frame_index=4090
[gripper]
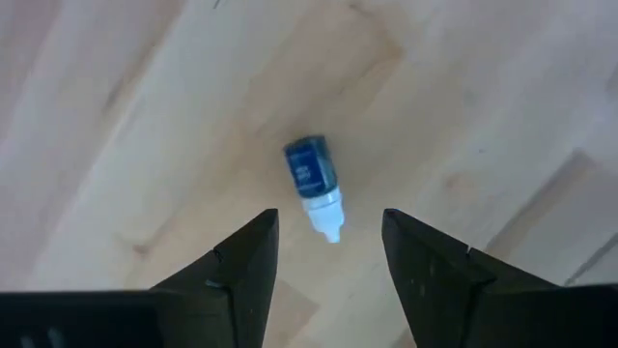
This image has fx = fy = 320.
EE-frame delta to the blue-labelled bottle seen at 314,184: Left 0.008 m, then up 0.005 m, then forward 0.026 m.
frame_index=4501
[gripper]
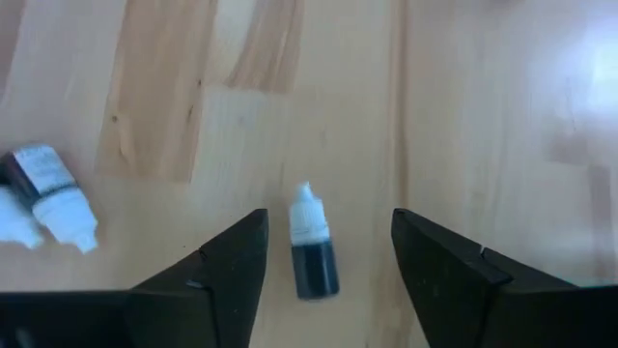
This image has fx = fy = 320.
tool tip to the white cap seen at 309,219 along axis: 0.020 m.
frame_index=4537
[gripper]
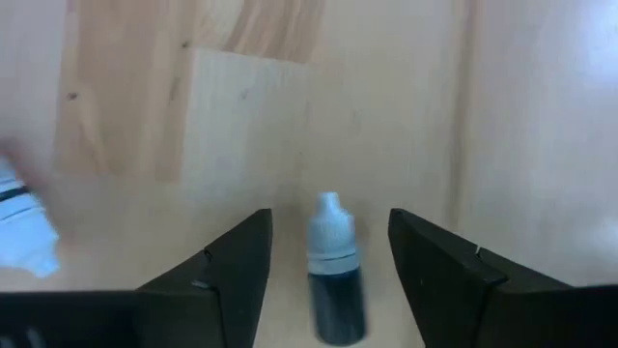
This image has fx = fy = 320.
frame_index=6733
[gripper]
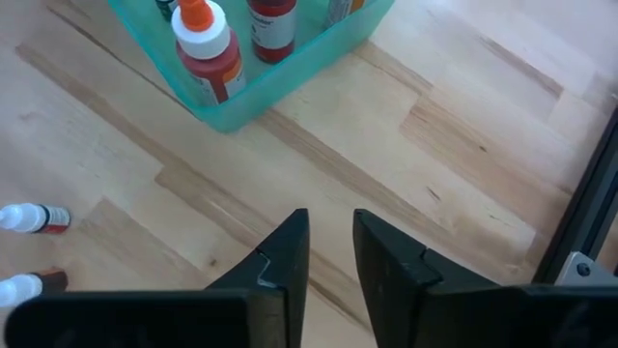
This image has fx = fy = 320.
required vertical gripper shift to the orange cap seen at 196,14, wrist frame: Up 0.074 m.
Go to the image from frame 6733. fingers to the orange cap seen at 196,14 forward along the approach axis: 0.069 m.
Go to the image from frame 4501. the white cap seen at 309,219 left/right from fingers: Left 0.010 m.
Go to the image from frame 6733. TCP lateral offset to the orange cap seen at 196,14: Left 0.063 m.
